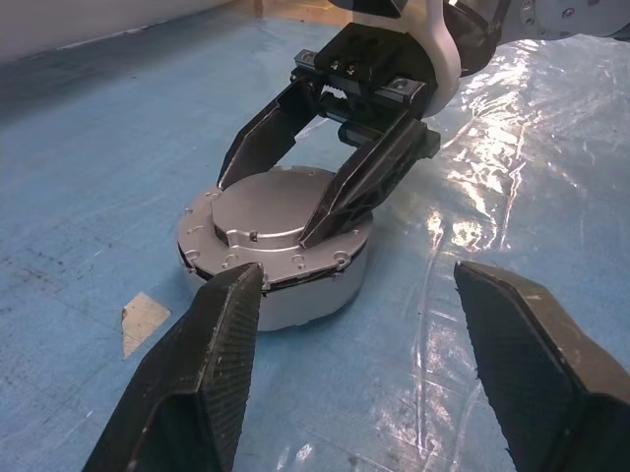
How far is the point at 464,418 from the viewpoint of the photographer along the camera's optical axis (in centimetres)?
15.5

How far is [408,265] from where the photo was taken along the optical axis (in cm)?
22.0

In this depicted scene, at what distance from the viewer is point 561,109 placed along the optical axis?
377 millimetres

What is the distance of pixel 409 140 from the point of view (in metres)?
0.168

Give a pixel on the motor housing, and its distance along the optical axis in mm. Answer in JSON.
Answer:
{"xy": [286, 305], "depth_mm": 162}

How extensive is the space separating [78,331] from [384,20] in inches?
8.11

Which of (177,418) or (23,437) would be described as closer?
(177,418)

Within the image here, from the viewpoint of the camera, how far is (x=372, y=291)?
8.13 inches

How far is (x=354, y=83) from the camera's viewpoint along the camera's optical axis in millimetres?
174

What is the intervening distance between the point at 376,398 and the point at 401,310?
50 mm

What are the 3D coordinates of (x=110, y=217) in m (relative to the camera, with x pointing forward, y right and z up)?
(0.251, -0.133, 0.016)

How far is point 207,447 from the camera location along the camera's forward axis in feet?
0.214

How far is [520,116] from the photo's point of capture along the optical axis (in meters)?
0.365

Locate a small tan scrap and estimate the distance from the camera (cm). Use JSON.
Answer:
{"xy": [144, 318], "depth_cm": 19.1}

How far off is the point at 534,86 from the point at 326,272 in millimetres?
403

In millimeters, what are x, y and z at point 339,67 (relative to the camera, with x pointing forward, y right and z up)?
(177, 11, 80)

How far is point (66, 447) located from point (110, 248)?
115 mm

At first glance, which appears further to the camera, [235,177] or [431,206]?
[431,206]

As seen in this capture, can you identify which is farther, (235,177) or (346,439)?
(235,177)
